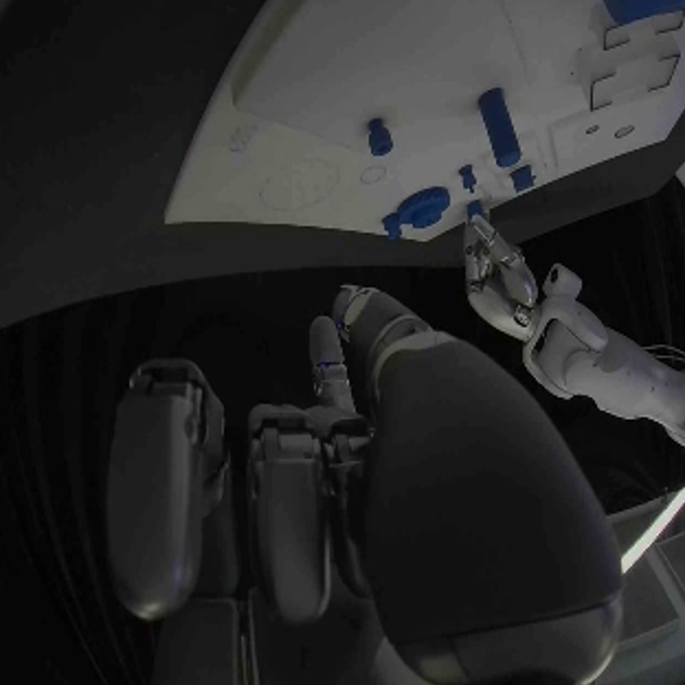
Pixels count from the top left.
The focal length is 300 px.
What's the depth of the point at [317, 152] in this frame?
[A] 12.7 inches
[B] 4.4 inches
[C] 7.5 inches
[C] 7.5 inches

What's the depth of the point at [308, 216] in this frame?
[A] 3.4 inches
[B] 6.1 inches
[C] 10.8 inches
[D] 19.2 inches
[C] 10.8 inches

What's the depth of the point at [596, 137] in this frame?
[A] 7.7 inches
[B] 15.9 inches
[A] 7.7 inches

